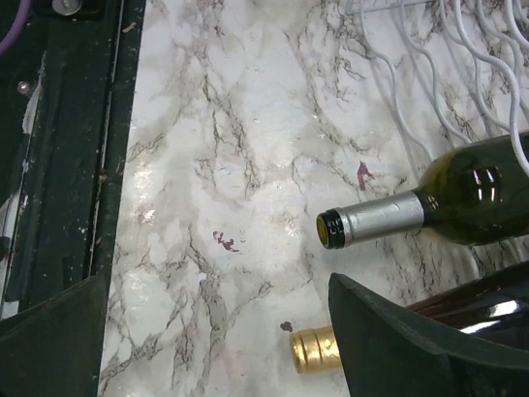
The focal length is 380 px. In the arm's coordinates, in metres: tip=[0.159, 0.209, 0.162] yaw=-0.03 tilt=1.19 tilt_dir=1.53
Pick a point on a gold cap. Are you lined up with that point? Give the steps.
Gold cap: at (315, 349)
Going straight down, the gripper lands at: (218, 322)
Gap right in the picture ≈ 0.064 m
Gap up in the picture ≈ -0.022 m
Picture right, in the arm's axes = (cos(yaw), sin(yaw)) = (cos(-0.03), sin(-0.03)) = (1.000, -0.030)
Picture up, in the arm's axes = (-sin(yaw), cos(yaw)) = (0.030, 1.000)
Move = gap right × picture right + gap up × picture up = 0.064 × (1.000, -0.030) + (-0.022) × (0.030, 1.000) = (0.063, -0.024) m
Goal = tip + move = (0.159, 0.209) + (0.063, -0.024) = (0.222, 0.185) m
Length of the move = √(0.063² + (-0.024)²) = 0.067 m
Lined up (within 0.02 m)? 0.067 ≥ 0.02, so no
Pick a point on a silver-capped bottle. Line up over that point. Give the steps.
Silver-capped bottle: at (446, 204)
Going straight down, the gripper lands at: (218, 322)
Gap right in the picture ≈ 0.157 m
Gap up in the picture ≈ 0.072 m
Picture right, in the arm's axes = (cos(yaw), sin(yaw)) = (cos(-0.03), sin(-0.03)) = (1.000, -0.030)
Picture up, in the arm's axes = (-sin(yaw), cos(yaw)) = (0.030, 1.000)
Move = gap right × picture right + gap up × picture up = 0.157 × (1.000, -0.030) + 0.072 × (0.030, 1.000) = (0.159, 0.067) m
Goal = tip + move = (0.159, 0.209) + (0.159, 0.067) = (0.318, 0.276) m
Length of the move = √(0.159² + 0.067²) = 0.173 m
Lined up already (within 0.02 m)? 0.173 ≥ 0.02, so no
